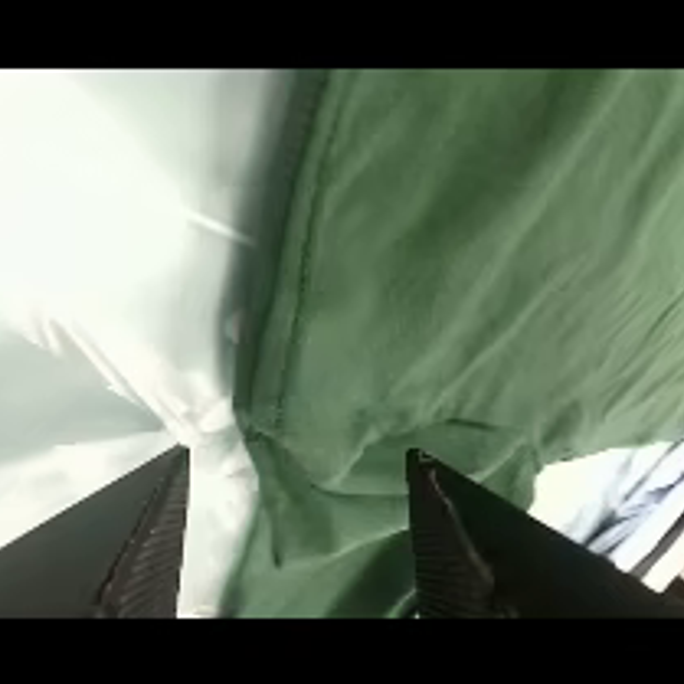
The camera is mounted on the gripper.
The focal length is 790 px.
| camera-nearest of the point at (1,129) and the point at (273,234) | The point at (1,129). |
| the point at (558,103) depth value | 8.1 inches. |
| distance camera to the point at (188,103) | 5.0 inches. |
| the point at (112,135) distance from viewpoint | 4.7 inches. |
